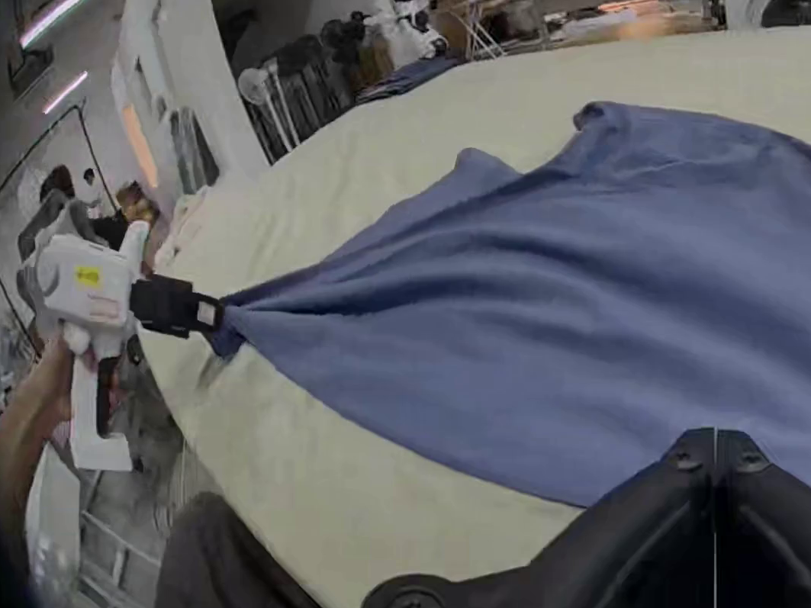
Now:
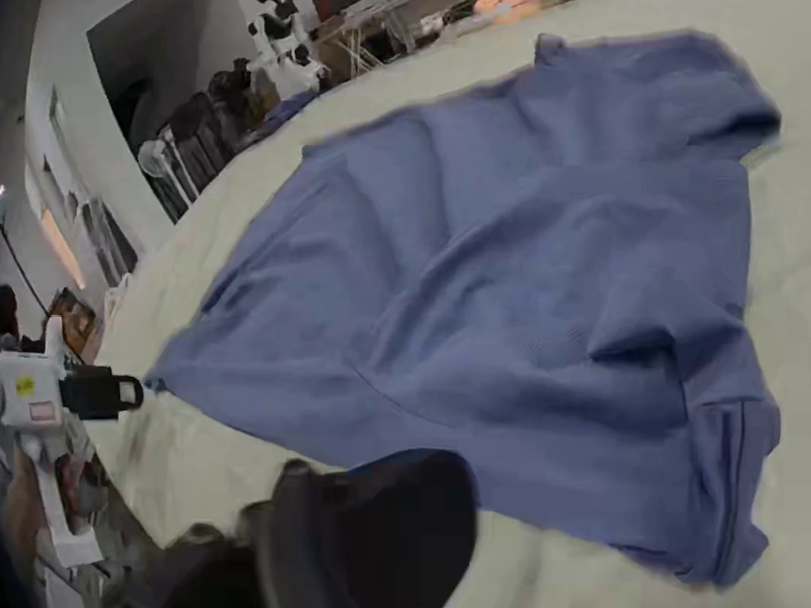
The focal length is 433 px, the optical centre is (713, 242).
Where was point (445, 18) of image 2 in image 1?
[570, 15]
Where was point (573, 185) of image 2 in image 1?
out of view
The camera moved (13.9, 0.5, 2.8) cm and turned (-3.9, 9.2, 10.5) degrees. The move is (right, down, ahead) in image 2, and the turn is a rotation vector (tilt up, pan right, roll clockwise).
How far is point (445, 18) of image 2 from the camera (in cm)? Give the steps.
In image 1: (570, 15)
Lens distortion: too large to triangulate
Estimated depth ≈ 293.6 cm
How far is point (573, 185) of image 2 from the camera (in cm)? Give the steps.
In image 1: out of view, so can't triangulate
Estimated depth ≈ 27.1 cm
